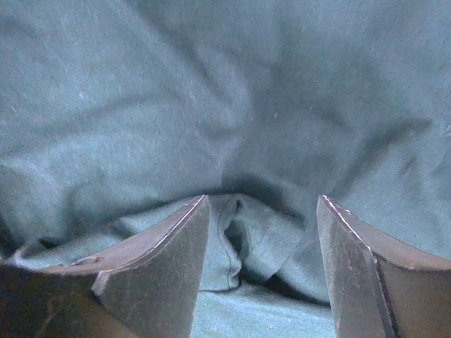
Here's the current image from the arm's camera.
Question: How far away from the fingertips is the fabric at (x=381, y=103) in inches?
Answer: 3.3 in

